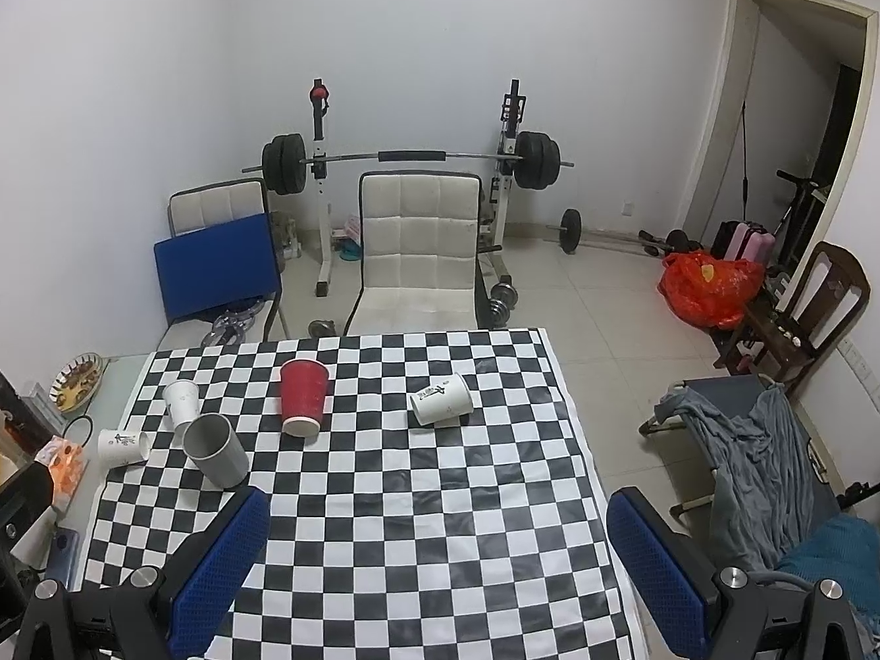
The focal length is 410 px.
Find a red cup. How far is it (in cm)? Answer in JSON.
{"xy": [303, 380], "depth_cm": 69.5}
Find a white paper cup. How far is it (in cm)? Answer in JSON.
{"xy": [445, 400], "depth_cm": 69.9}
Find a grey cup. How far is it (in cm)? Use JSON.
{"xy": [218, 460], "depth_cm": 55.9}
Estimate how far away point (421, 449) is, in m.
0.696
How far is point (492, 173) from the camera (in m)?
2.338
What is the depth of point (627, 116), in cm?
212.0
